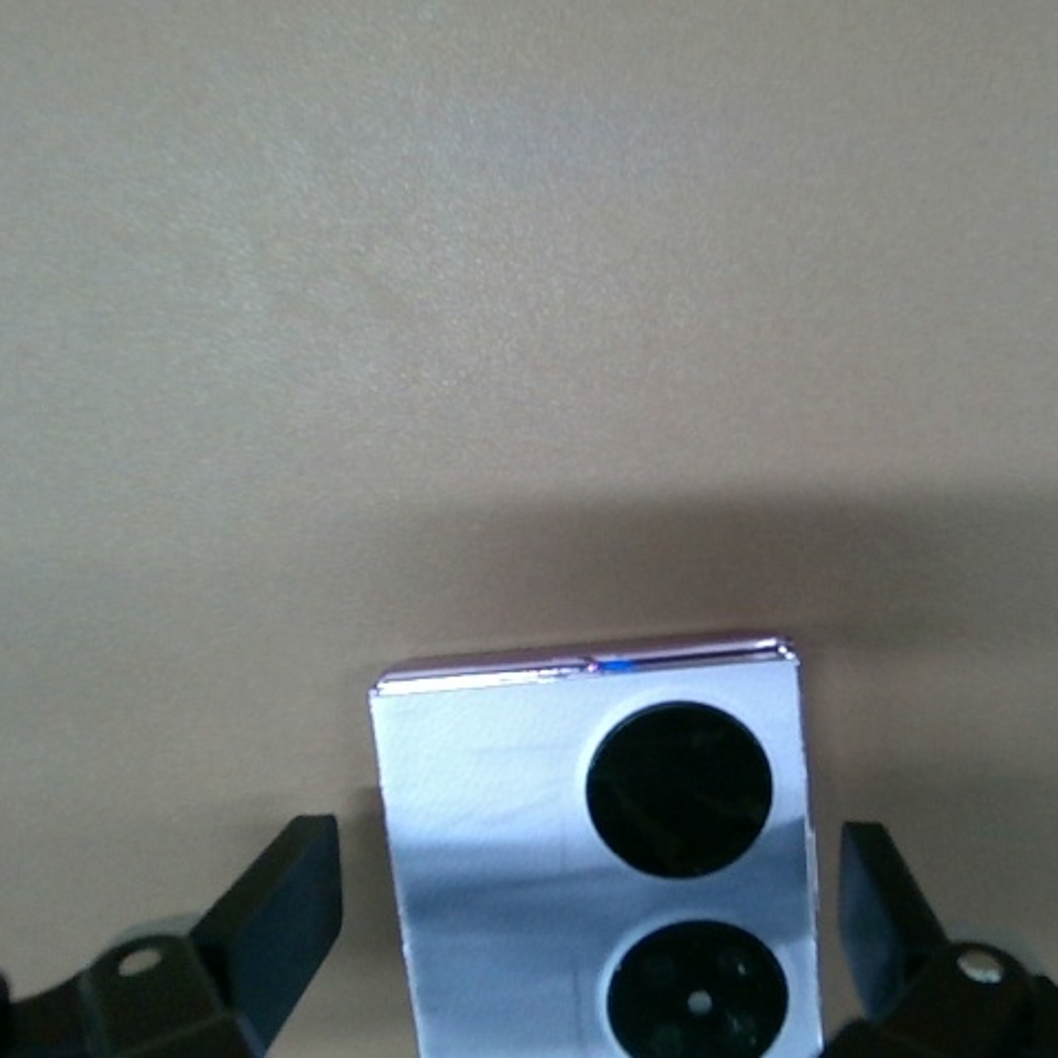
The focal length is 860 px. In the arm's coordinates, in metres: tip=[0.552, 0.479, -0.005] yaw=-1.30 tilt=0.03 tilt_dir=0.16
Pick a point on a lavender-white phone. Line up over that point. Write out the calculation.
Lavender-white phone: pixel (492, 838)
Spot straight below the gripper: (597, 842)
Gap right in the image ~ -0.017 m
Gap up in the image ~ 0.010 m
Image right, in the arm's axes = (cos(yaw), sin(yaw)) = (cos(-1.30), sin(-1.30)) = (0.267, -0.964)
Image up, in the arm's axes = (-sin(yaw), cos(yaw)) = (0.964, 0.267)
Move = gap right * image right + gap up * image up = -0.017 * (0.267, -0.964) + 0.010 * (0.964, 0.267) = (0.005, 0.019) m
New position = tip + move = (0.552, 0.479) + (0.005, 0.019) = (0.557, 0.498) m
Length of the move = sqrt(0.005**2 + 0.019**2) = 0.01965 m
Lined up before moving (within 0.02 m)? 0.01965 < 0.02, so yes
